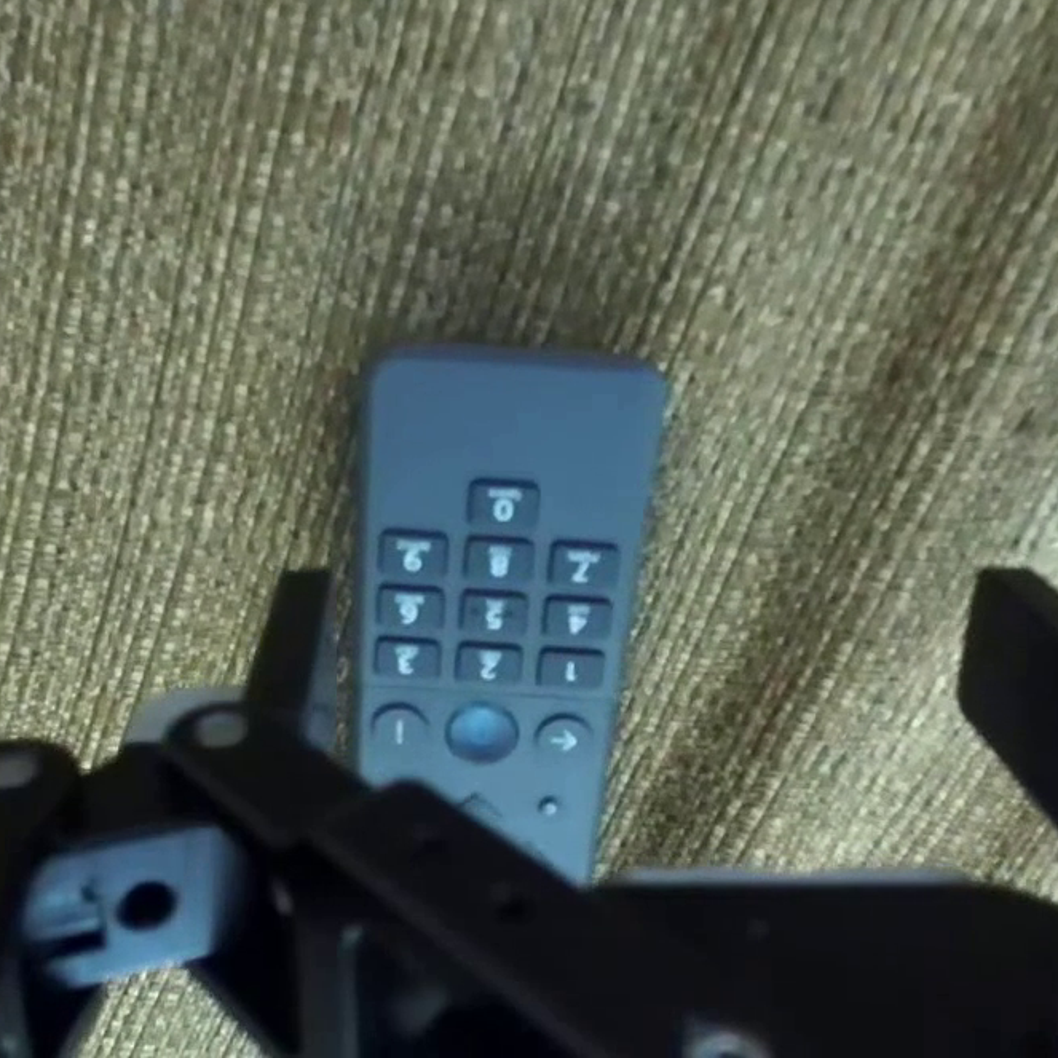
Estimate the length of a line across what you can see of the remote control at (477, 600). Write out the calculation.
Real span ≈ 4.4 cm
Edges: (357, 582), (629, 623)
Span in pixels = √((629 - 357)² + (623 - 582)²) = 275 px
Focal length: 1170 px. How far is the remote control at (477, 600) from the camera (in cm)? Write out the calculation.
Depth = focal length · real span / span in pixels = 1170 · 4.4 / 275 = 18.7 cm
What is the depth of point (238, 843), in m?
0.104
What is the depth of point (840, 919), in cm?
9.1
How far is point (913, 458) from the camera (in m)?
0.190
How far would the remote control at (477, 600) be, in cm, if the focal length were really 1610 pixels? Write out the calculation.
Depth = focal length · real span / span in pixels = 1610 · 4.4 / 275 = 25.8 cm
